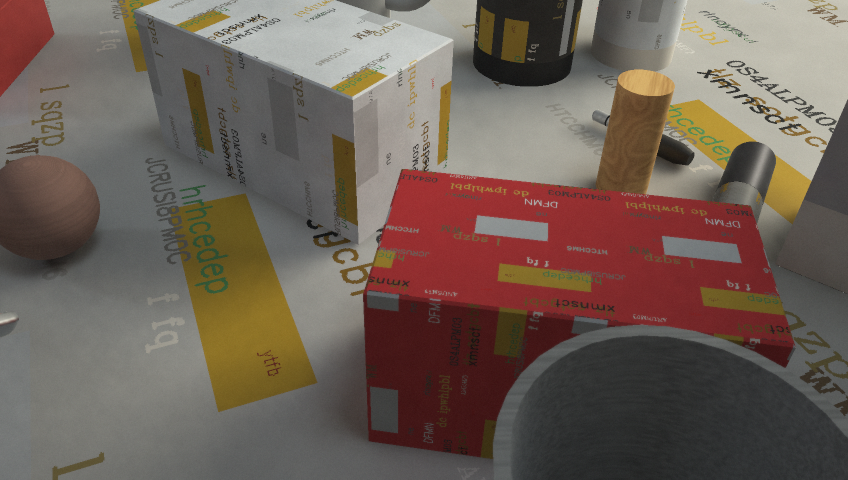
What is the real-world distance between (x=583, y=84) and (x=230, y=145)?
0.709ft

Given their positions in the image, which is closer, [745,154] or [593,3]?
[745,154]

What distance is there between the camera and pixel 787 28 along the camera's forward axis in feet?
1.68

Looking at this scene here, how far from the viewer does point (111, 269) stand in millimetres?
307

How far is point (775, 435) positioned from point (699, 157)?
0.26 meters

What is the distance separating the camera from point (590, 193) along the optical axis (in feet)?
0.79

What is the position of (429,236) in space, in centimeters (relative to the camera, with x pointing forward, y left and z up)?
(22.0, -0.2, 0.1)

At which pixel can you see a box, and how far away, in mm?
(301, 100), 295 mm

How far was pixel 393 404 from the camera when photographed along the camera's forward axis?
0.23 m

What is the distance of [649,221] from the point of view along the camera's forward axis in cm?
22.9

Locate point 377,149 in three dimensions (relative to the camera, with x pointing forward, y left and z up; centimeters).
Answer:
(30.4, 1.9, 3.7)

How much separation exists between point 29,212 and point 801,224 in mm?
306

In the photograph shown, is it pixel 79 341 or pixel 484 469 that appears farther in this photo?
pixel 79 341

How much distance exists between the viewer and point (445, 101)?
0.33 m

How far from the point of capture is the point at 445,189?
0.784 feet

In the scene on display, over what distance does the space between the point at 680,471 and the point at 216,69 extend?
245mm

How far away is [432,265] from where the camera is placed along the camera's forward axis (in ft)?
0.69

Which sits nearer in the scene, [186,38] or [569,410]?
[569,410]
